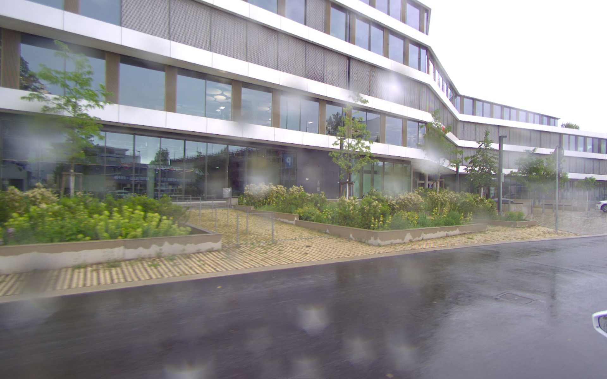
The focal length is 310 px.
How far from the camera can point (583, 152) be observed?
2512 inches

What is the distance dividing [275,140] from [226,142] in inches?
157

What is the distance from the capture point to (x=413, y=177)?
5125cm

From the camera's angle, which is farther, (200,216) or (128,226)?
(200,216)

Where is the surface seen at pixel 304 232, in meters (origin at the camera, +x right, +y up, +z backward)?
(-0.02, -1.24, -9.78)

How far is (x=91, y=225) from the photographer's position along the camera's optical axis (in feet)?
22.4

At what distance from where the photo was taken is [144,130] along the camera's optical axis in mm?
21086

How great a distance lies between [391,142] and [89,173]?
86.6 ft

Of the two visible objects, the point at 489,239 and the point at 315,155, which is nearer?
the point at 489,239

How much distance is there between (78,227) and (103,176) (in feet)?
51.8

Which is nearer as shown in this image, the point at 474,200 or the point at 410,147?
the point at 474,200

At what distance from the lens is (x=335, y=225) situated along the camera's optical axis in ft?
32.3

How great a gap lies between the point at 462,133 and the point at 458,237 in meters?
50.5

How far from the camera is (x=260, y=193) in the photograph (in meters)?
16.5

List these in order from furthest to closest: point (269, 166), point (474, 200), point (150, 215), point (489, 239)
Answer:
point (269, 166), point (474, 200), point (489, 239), point (150, 215)

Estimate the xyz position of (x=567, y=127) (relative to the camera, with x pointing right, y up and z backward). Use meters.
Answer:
(52.21, 12.27, -61.99)

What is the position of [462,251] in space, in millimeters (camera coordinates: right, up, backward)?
(5740, -2111, -11366)

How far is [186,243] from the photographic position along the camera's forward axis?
6.92 m

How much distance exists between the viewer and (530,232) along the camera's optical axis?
35.5 feet

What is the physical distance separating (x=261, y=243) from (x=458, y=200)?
11.5 m

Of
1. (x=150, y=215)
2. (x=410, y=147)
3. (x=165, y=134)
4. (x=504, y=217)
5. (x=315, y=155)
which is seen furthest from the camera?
(x=410, y=147)

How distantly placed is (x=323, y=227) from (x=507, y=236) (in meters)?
6.05

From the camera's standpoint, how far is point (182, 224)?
8461 millimetres
